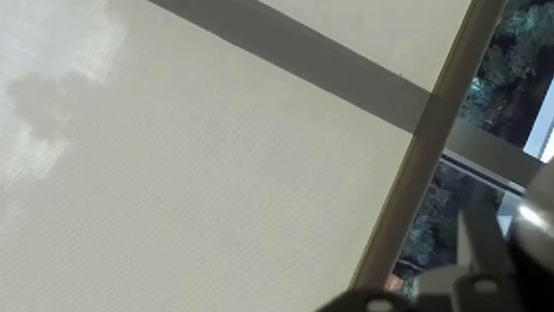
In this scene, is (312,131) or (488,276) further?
(312,131)

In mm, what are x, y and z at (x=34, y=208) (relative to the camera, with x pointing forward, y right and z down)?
(808, -243, 53)

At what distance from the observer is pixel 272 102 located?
0.848 m

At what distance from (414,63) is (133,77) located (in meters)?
0.318

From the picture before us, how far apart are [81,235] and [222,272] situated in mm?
151

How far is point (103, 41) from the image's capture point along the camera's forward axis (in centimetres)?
82.0

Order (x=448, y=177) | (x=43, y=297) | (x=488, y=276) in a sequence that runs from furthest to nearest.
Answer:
1. (x=448, y=177)
2. (x=43, y=297)
3. (x=488, y=276)

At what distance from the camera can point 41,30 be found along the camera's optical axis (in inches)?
31.90

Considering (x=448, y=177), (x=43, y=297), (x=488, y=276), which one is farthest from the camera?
(x=448, y=177)

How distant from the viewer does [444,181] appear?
1017 millimetres

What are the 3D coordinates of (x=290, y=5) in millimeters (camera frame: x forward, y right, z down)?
(851, 17, -169)

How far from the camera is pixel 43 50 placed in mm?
810

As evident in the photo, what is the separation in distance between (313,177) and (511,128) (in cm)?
38.3

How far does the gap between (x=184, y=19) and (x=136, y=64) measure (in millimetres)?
70

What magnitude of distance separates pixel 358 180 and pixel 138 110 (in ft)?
0.835

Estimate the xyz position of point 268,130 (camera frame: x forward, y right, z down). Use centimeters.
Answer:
(84.8, -0.8, -2.9)

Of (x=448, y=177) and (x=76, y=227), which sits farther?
(x=448, y=177)

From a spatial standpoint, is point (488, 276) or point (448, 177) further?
point (448, 177)

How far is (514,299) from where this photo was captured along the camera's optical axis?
0.393ft

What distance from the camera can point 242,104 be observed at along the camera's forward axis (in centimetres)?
84.3

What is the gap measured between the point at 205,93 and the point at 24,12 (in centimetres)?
19.6

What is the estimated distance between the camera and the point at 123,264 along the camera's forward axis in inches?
32.39

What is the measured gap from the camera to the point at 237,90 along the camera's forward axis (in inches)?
33.15
